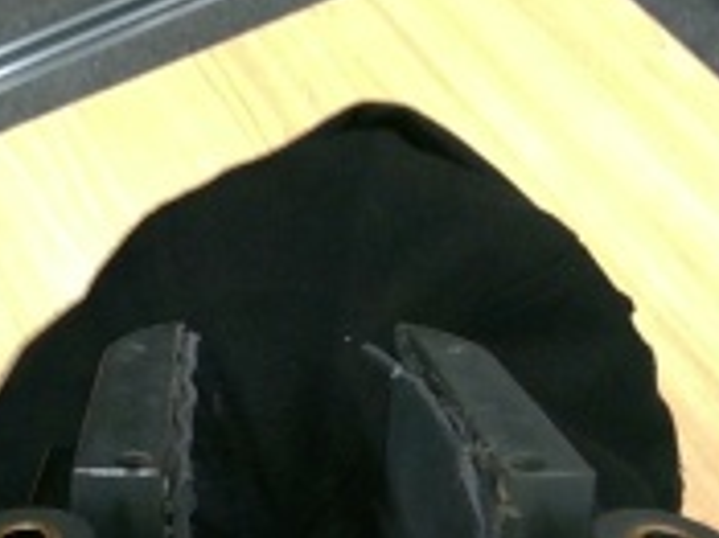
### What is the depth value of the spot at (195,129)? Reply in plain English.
Measured from the camera, the spot at (195,129) is 49.9cm away.

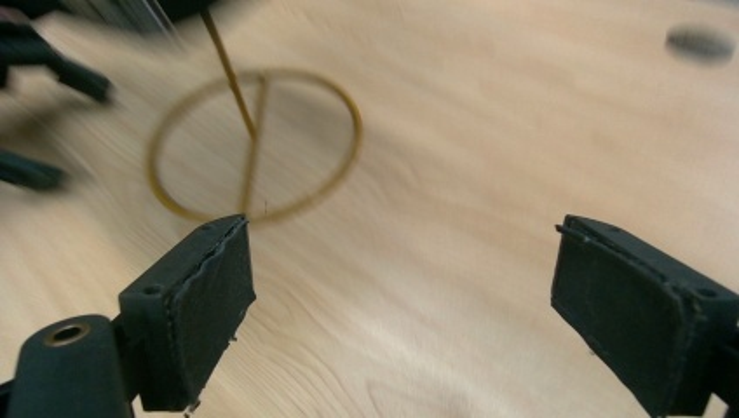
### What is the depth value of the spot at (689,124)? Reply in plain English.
Measured from the camera, the spot at (689,124) is 26.5cm away.

